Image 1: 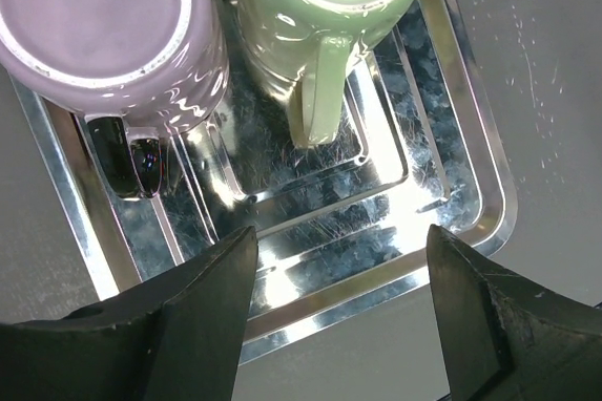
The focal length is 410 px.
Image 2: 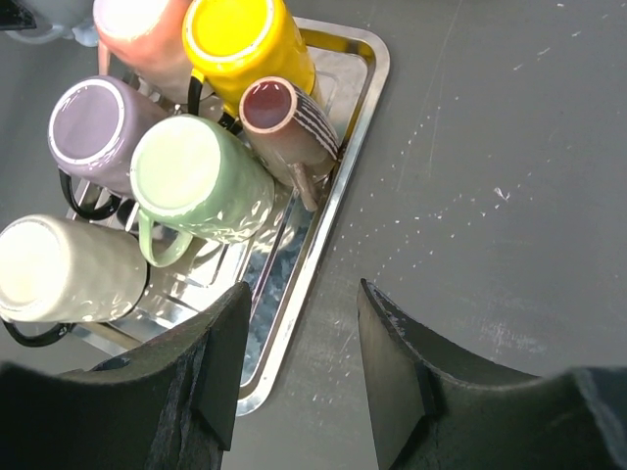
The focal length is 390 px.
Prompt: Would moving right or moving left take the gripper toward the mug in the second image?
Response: left

